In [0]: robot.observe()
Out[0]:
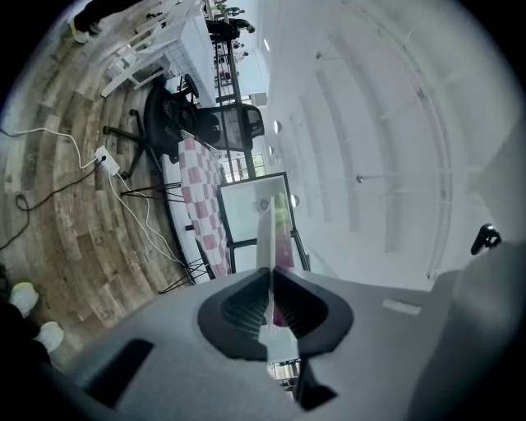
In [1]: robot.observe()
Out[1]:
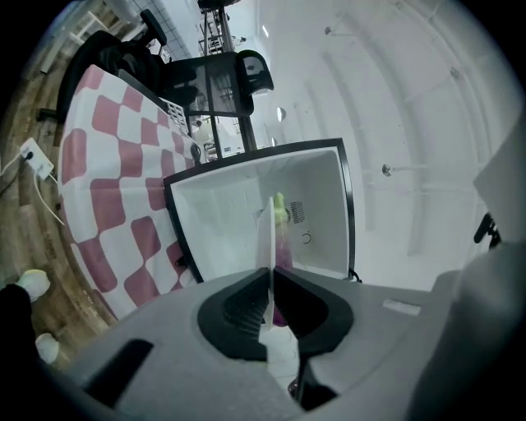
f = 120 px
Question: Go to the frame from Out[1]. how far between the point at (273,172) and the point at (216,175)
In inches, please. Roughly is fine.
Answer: 9 inches

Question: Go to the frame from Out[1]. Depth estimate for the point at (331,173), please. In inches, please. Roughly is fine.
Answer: Somewhere near 11 inches.

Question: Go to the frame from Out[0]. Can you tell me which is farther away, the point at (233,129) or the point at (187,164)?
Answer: That's the point at (233,129).

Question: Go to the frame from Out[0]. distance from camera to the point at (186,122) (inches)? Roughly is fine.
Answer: 29 inches.

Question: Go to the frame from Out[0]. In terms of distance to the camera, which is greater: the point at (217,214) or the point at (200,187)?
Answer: The point at (217,214), I'd say.

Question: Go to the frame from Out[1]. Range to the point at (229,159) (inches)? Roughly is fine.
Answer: Depth: 10 inches.

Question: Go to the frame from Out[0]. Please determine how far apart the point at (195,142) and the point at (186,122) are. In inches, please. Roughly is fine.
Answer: The distance is about 15 inches.

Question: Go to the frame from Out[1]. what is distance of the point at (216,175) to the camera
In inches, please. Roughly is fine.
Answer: Estimated at 11 inches.

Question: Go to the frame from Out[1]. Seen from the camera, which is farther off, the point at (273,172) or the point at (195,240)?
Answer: Farther: the point at (273,172)

